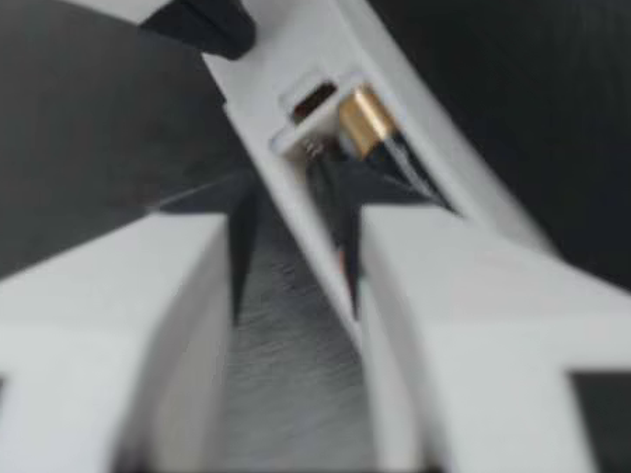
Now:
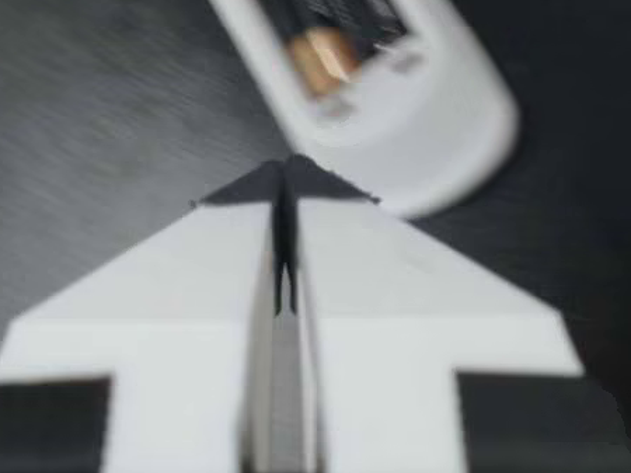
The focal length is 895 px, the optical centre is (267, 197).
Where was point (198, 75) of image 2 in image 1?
[259, 268]
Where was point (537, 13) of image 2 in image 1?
[598, 200]
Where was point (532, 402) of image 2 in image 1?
on the gripper
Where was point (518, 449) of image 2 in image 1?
on the gripper
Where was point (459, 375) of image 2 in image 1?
on the gripper
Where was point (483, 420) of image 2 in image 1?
on the gripper
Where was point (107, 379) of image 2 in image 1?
on the gripper
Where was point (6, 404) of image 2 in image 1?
on the gripper
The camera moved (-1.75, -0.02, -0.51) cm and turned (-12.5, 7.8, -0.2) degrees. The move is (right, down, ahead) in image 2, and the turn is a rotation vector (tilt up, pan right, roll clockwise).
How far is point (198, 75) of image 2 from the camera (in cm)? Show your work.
Same point in image 1: (259, 268)
Lens distortion: small
Without the rotation = (259, 268) rotated by (12.5, -7.8, 0.2) degrees = (135, 71)
Disparity in x = 135 − 198 = -63 px
Pixels from centre = 135 − 267 = -132 px
Depth = (focal length × move right − pixels from centre × move ahead) / disparity = (895 × (-1.75) − (-132) × (-0.51)) / (-63) = (-1566.25 − 67.32) / (-63) = -1633.57 / (-63) = 25.9 cm
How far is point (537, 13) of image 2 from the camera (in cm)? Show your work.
Same point in image 1: (598, 200)
Lens distortion: small
Without the rotation = (598, 200) rotated by (12.5, -7.8, 0.2) degrees = (471, 6)
Disparity in x = 471 − 537 = -66 px
Pixels from centre = 471 − 267 = 204 px
Depth = (focal length × move right − pixels from centre × move ahead) / disparity = (895 × (-1.75) − 204 × (-0.51)) / (-66) = (-1566.25 − (-104.04)) / (-66) = -1462.21 / (-66) = 22.2 cm
